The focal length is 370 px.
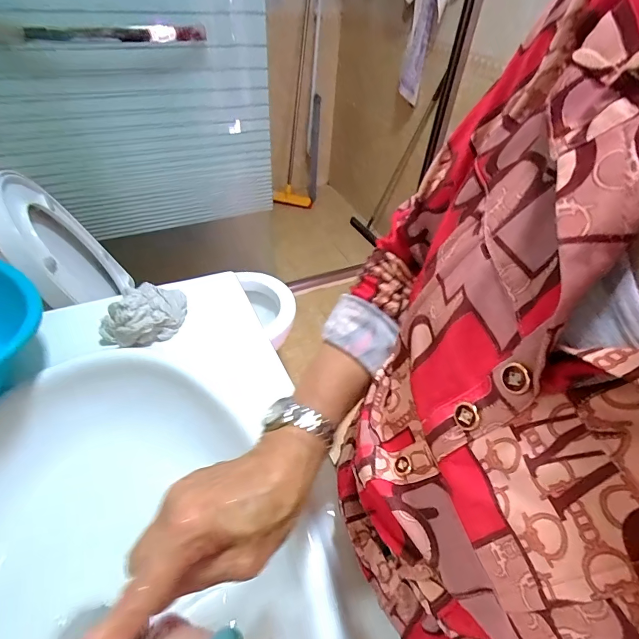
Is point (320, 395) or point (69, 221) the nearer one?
point (320, 395)

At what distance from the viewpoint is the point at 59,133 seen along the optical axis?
0.948 m

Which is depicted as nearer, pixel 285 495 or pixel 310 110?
pixel 285 495

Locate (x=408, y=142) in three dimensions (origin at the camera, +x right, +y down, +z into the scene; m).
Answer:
(0.396, -0.786, 1.622)

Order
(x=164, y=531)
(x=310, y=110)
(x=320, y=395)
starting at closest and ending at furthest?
(x=164, y=531), (x=320, y=395), (x=310, y=110)

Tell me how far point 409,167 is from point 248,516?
1.763 metres

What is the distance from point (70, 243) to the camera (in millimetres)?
830

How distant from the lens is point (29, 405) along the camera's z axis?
409 mm

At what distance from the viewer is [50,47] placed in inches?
30.88

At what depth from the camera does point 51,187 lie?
3.367ft

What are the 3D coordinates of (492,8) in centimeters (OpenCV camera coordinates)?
(54.9, -98.5, 115.9)

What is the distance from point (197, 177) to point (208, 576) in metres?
1.210

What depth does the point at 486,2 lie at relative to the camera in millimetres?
1145

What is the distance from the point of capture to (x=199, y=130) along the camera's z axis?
43.89 inches

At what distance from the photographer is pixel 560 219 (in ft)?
0.405

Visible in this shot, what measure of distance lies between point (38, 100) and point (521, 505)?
116.5 centimetres

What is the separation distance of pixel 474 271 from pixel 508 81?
0.402 feet

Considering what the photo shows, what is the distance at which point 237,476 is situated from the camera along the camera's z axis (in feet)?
0.746

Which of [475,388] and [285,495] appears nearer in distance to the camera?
[475,388]

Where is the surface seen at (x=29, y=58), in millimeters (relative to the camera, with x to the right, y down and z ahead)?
(-644, -577, 812)

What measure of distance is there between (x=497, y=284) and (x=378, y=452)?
5.11 inches

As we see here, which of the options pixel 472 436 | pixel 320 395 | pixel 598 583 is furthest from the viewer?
pixel 320 395

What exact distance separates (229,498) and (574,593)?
0.166 m
